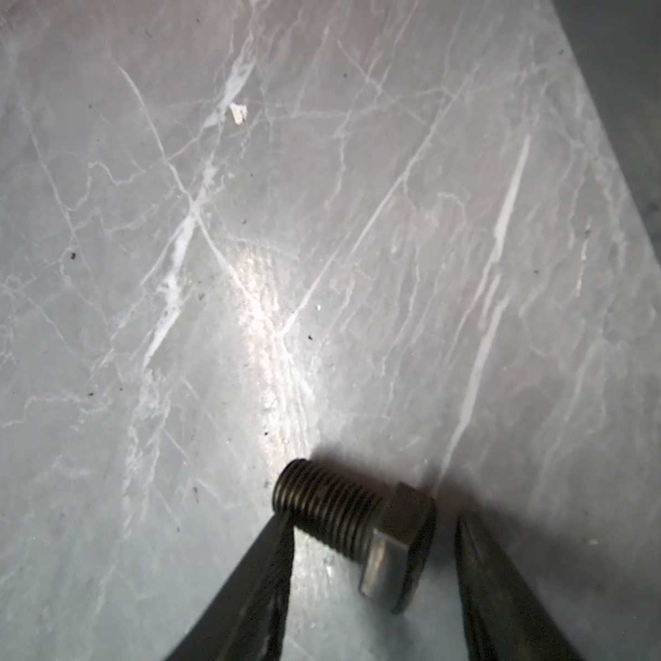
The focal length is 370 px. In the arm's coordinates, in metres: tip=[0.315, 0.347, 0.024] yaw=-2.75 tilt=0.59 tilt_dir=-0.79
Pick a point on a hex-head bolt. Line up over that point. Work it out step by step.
Hex-head bolt: pixel (379, 531)
Where the gripper would land: (368, 532)
Offset right in the picture ≈ 0.006 m
Offset up in the picture ≈ 0.006 m
Picture right, in the arm's axes = (cos(yaw), sin(yaw)) = (cos(-2.75), sin(-2.75)) = (-0.924, -0.382)
Picture up, in the arm's axes = (-sin(yaw), cos(yaw)) = (0.382, -0.924)
Move = offset right · picture right + offset up · picture up = 0.006 · (-0.924, -0.382) + 0.006 · (0.382, -0.924) = (-0.003, -0.008) m
Goal = tip + move = (0.315, 0.347) + (-0.003, -0.008) = (0.312, 0.339) m
Distance to move = √((-0.003)² + (-0.008)²) = 0.009 m
Lined up before moving (within 0.02 m)? 0.009 < 0.02, so yes
